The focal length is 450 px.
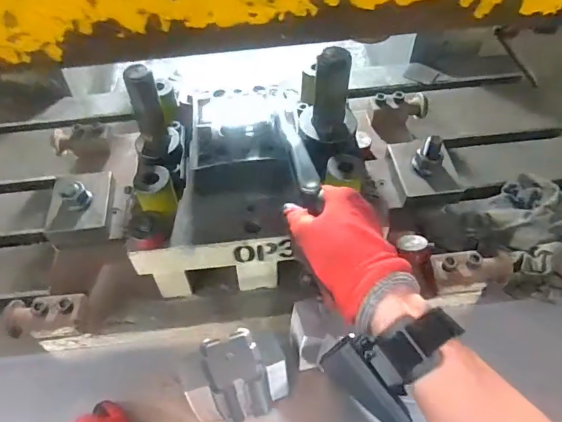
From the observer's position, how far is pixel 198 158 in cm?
50.1

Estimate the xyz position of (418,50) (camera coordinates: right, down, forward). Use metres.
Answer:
(0.271, -0.316, 0.905)

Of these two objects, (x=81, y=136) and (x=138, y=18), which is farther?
(x=81, y=136)

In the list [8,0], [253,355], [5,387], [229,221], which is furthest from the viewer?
[5,387]

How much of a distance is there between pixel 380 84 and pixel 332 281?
2.178 feet

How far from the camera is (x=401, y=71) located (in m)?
0.874

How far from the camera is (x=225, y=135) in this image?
1.689 ft

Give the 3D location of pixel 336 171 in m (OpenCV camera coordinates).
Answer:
(0.059, -0.042, 0.483)

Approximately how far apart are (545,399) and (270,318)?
0.335m

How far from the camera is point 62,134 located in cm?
71.1

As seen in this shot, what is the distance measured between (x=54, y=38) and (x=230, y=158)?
0.331 m

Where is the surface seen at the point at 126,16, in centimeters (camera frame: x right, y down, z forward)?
(-5.6, -7.0, 16.0)

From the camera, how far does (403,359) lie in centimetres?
29.6

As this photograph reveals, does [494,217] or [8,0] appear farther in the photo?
[494,217]

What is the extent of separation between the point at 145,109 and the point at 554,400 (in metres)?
0.575

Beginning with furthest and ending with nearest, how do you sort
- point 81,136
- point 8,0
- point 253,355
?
1. point 81,136
2. point 253,355
3. point 8,0

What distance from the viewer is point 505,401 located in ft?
0.888

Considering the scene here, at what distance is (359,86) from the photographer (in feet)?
2.974

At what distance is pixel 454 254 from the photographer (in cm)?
55.8

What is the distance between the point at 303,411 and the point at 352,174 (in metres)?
0.287

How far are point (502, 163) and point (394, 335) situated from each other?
55.2 cm

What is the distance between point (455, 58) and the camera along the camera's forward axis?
3.056ft

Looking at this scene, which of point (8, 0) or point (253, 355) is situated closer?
point (8, 0)
